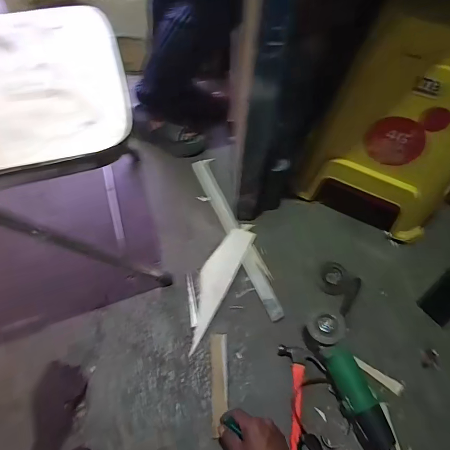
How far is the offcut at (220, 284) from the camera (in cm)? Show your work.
Endpoints: (251, 231), (188, 355)
Real size ≈ 32.9 cm
Size in pixels = sqrt((251 - 188)^2 + (355 - 231)^2) = 139 px
Focal length ≈ 330 px
Depth = focal length * real size / size in pixels = 330 * 32.9 / 139 = 78.1 cm
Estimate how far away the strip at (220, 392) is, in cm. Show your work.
Endpoints: (216, 333), (218, 437)
Real size ≈ 21.1 cm
Size in pixels = sqrt((218 - 216)^2 + (437 - 333)^2) = 104 px
Depth = focal length * real size / size in pixels = 330 * 21.1 / 104 = 67.0 cm
